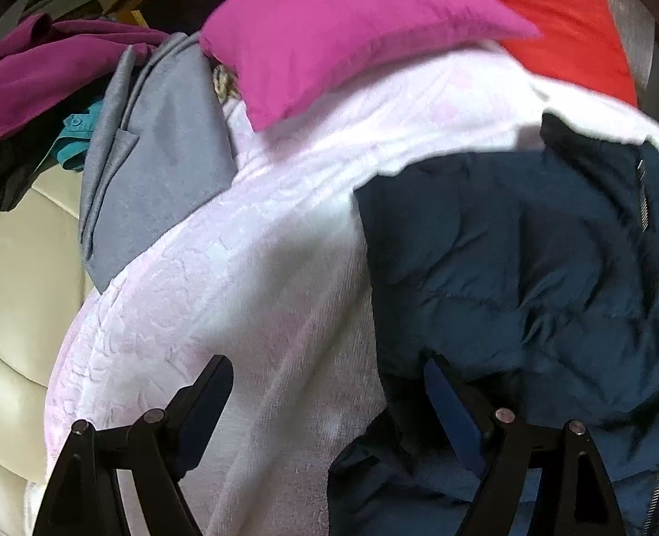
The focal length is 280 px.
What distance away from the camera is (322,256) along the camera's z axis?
0.206 m

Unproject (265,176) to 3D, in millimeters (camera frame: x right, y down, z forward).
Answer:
(-74, -107, 311)

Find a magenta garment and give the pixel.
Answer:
[29,74]

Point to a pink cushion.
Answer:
(327, 37)

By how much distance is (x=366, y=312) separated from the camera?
0.577ft

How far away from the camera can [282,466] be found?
0.447 ft

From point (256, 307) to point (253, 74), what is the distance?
7.97 inches

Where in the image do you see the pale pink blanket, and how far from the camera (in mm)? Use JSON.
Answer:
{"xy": [244, 267], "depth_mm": 226}

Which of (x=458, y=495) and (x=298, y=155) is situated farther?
(x=298, y=155)

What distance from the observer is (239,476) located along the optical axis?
0.137 meters

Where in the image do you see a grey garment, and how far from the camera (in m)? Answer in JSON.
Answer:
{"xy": [157, 152], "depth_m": 0.295}

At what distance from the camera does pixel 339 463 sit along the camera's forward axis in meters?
0.126

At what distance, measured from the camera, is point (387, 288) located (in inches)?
5.66

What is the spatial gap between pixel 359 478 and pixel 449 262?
0.396 ft

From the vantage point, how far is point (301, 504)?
12.1cm

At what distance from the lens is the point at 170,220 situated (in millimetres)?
301

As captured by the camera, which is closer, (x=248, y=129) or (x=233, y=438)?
(x=233, y=438)

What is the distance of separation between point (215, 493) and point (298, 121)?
38.3 centimetres

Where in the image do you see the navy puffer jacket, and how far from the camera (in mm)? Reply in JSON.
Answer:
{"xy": [533, 267], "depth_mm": 117}

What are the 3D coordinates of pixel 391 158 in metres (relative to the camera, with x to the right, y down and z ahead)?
(0.058, -0.104, 0.250)

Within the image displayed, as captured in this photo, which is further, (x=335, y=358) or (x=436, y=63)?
(x=436, y=63)

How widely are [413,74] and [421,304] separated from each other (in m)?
0.296
